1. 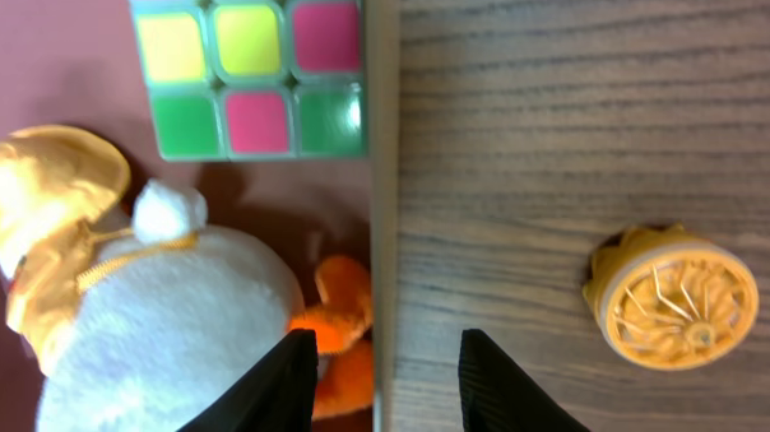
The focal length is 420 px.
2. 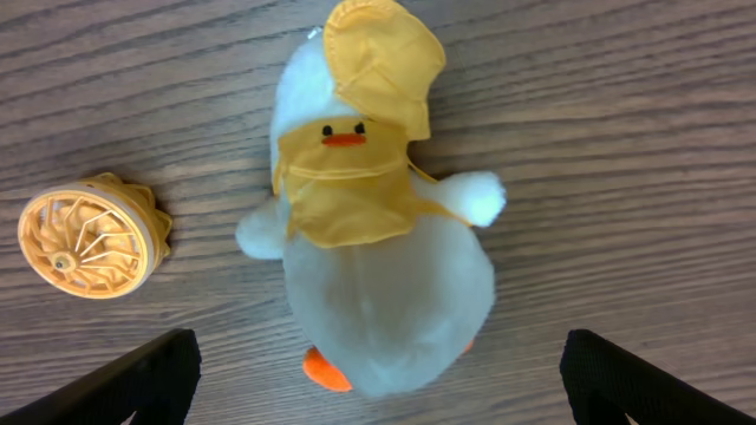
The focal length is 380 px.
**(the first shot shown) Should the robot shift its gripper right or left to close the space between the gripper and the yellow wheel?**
Right

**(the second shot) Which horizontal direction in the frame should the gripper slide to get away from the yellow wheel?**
Right

